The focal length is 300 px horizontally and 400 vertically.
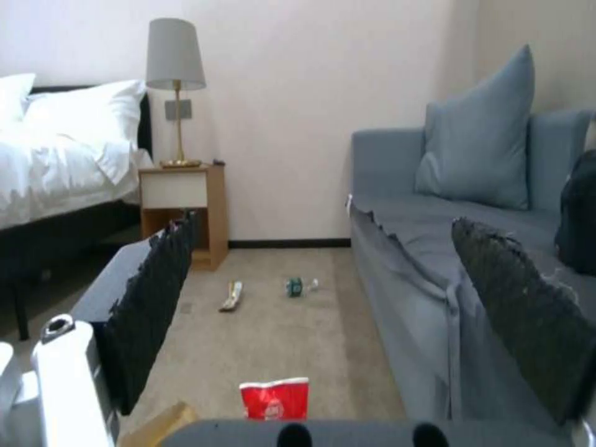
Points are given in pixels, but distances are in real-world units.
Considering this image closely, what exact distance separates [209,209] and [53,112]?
40.90 inches

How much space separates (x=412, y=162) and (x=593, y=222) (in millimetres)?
1227

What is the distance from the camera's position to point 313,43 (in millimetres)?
1906

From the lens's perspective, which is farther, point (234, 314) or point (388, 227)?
point (234, 314)

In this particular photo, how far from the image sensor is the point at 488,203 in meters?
1.29

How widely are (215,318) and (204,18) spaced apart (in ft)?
4.83

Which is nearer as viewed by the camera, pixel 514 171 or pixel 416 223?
pixel 416 223

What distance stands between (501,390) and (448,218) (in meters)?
0.60

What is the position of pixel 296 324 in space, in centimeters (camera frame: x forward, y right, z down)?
(118.1, -0.9, 29.3)

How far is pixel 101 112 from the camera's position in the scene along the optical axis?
172.8 centimetres

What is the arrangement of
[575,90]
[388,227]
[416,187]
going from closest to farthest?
[388,227] → [575,90] → [416,187]

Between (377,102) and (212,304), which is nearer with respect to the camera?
(212,304)

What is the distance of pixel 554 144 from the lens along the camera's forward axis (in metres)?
1.09

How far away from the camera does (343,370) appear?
0.93 meters

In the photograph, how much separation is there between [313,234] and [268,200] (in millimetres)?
348

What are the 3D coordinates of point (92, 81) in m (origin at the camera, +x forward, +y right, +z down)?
(2.000, -1.376, -0.720)

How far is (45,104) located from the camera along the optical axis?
1.81 meters

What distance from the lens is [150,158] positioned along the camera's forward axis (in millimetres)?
2021

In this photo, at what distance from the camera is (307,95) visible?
1.95m

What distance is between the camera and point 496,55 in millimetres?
1664

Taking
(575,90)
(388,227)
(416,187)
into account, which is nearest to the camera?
(388,227)

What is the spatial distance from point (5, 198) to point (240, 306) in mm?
836

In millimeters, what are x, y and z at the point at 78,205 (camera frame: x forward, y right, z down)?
(1275, -937, -60)
